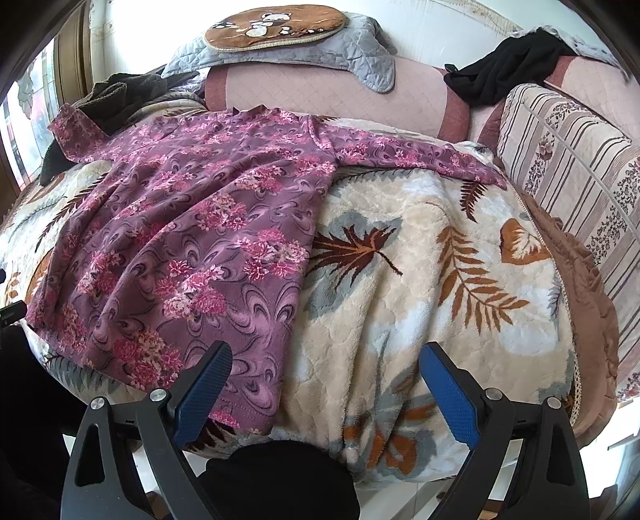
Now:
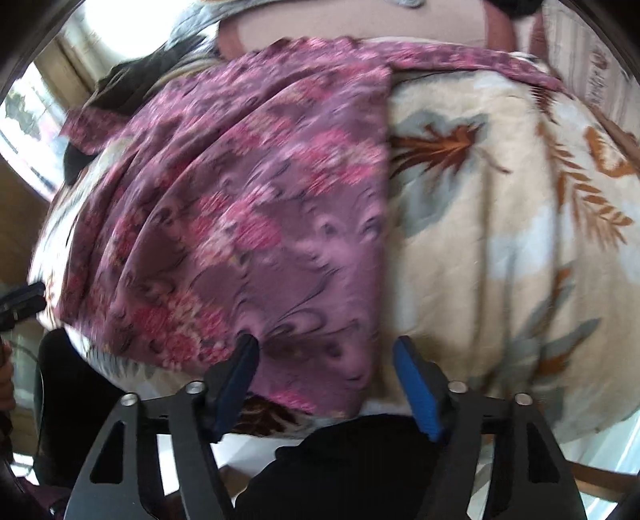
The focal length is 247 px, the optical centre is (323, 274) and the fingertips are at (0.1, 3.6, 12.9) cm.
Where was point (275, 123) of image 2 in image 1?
[233, 207]
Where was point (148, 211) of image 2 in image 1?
[124, 257]
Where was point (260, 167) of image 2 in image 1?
[217, 246]
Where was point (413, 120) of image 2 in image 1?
[339, 221]
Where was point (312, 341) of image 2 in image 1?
[240, 380]
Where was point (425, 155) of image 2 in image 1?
[338, 256]
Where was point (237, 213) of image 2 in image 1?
[197, 283]
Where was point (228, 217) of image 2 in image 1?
[190, 284]
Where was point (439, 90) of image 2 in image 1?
[372, 190]
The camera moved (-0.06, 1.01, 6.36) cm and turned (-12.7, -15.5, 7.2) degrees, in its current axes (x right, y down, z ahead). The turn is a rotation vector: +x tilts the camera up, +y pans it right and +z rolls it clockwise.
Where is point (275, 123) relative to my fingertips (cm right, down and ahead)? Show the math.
In image 1: (233, 207)
Lens distortion: too large to triangulate
Depth ~ 17.3 cm
Right of the camera ~ -4.0 cm
Down from the camera ~ -12.3 cm
From the fingertips = (right, down, depth) - fingertips = (-4.0, -12.3, 17.3) - (0.1, 3.6, 12.9) = (-4.1, -15.9, 4.4) cm
Between the fingers? no
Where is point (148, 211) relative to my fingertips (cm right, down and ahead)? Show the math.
In image 1: (124, 257)
Lens distortion: too large to triangulate
Depth ~ 15.8 cm
Right of the camera ~ -14.2 cm
Down from the camera ~ -5.1 cm
From the fingertips = (right, down, depth) - fingertips = (-14.2, -5.1, 15.8) - (0.1, 3.6, 12.9) = (-14.3, -8.7, 2.9) cm
Between the fingers? no
